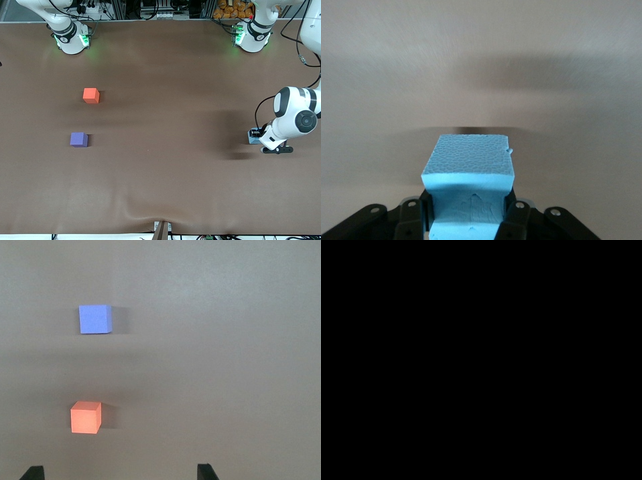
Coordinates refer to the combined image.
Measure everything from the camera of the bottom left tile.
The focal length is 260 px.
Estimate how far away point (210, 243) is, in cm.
55.6
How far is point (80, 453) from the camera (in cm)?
70.8
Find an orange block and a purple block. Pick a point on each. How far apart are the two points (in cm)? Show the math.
Orange block: at (84, 417), depth ≈ 61.6 cm
Purple block: at (94, 318), depth ≈ 55.8 cm
Difference in the image plane ≈ 22.5 cm
Depth difference = 61.6 − 55.8 = 5.8 cm
Straight-line distance = √(difference in the image plane² + depth difference²) = √(22.5² + 5.8²) = 23.2 cm
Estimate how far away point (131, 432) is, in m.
0.680
